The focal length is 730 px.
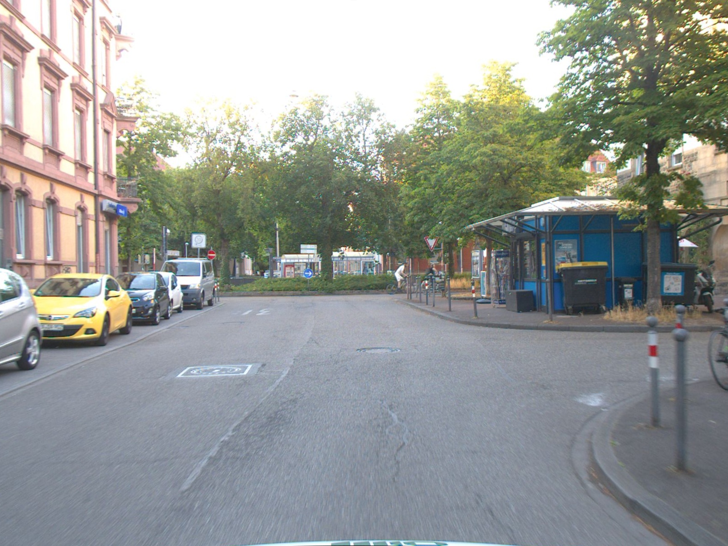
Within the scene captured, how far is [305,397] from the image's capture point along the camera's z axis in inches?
340

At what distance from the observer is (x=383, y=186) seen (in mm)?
45639

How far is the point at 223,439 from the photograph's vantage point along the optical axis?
21.7 ft

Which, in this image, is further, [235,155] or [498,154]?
[235,155]

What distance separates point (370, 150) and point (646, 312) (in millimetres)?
32342

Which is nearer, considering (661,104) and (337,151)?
(661,104)

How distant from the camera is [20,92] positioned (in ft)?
75.2

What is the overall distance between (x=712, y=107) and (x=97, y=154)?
78.0 feet

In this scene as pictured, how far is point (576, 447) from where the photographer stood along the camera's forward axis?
6.61 metres

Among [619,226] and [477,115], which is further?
[477,115]

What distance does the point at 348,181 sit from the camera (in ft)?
144

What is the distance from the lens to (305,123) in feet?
159

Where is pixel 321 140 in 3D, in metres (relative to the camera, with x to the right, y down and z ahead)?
(-2.57, -7.65, 44.32)

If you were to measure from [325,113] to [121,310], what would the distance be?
32065 mm

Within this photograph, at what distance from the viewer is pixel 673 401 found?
8.12m

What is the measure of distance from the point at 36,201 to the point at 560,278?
16.8m

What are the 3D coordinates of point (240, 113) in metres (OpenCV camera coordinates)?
(-7.64, -9.41, 45.39)

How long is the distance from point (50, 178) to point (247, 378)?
17702 millimetres

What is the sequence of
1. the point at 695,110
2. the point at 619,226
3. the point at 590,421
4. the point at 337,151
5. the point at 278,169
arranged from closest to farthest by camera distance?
1. the point at 590,421
2. the point at 695,110
3. the point at 619,226
4. the point at 337,151
5. the point at 278,169

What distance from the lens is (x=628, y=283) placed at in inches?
769

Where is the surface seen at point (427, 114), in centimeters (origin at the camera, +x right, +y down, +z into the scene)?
(428, -1023, 4975)

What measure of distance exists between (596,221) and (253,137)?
97.9 feet

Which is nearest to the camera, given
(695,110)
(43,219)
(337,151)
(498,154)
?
(695,110)
